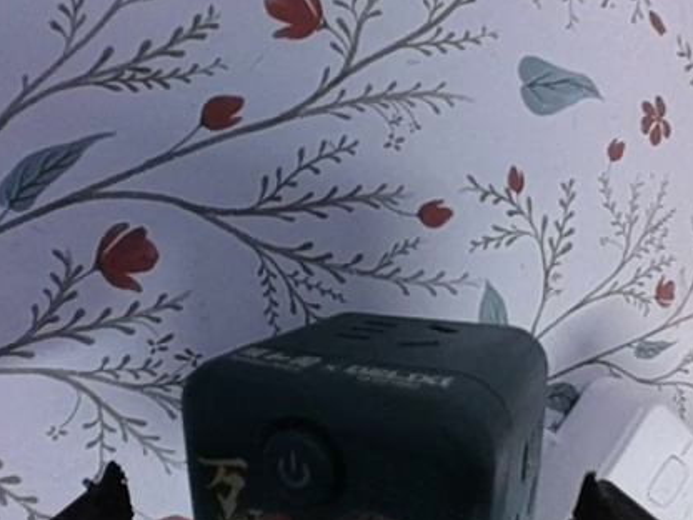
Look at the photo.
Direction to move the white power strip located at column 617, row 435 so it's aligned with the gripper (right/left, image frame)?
left
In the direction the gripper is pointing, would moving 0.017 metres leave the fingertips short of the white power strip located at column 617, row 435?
Yes.
